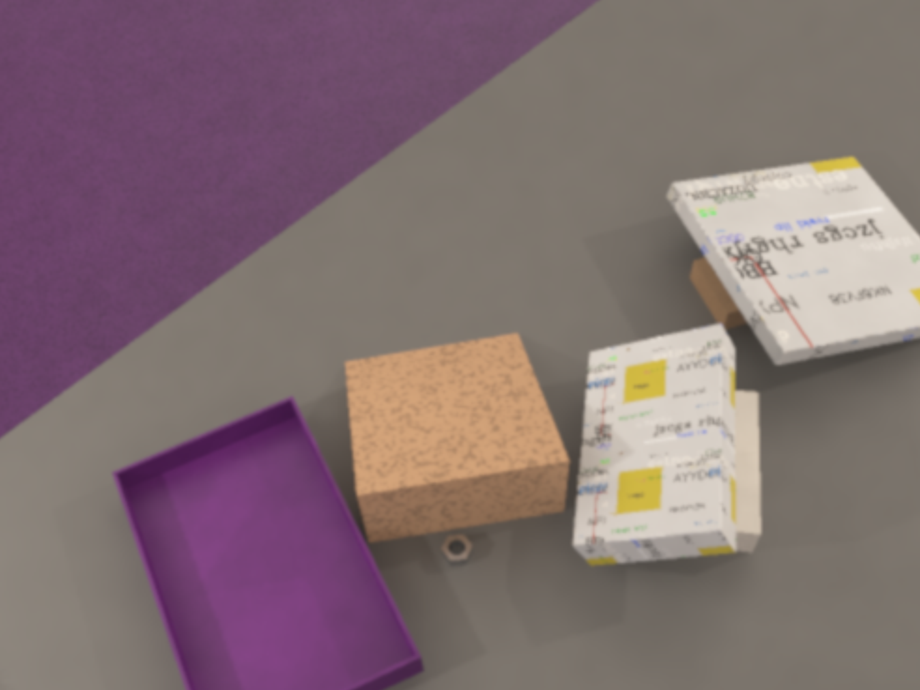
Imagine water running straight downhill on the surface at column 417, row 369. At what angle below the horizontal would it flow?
~23 deg
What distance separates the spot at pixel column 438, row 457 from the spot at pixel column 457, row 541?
~0.055 m
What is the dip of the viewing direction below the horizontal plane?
~53 deg
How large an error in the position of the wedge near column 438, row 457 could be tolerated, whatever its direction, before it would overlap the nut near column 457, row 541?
~0.008 m
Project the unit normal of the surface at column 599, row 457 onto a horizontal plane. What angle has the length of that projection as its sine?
~27 deg
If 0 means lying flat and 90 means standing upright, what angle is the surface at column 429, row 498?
~90 deg
